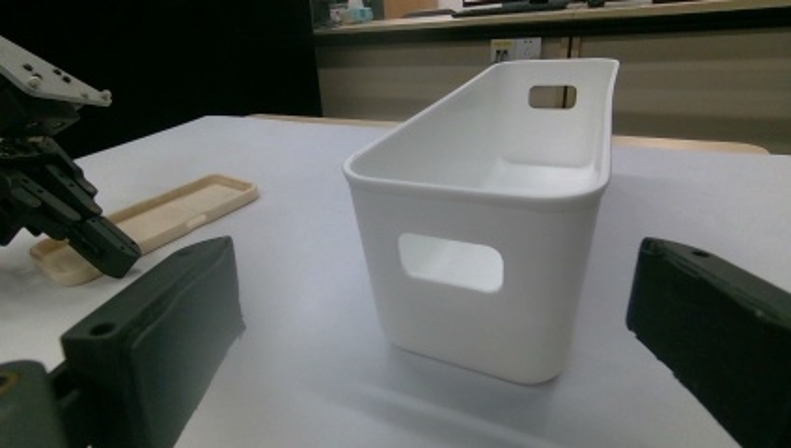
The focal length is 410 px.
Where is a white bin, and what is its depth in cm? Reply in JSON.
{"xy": [454, 170], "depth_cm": 28.9}
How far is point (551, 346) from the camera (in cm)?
15.9
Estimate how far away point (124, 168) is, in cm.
50.6
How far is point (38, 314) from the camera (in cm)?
25.9
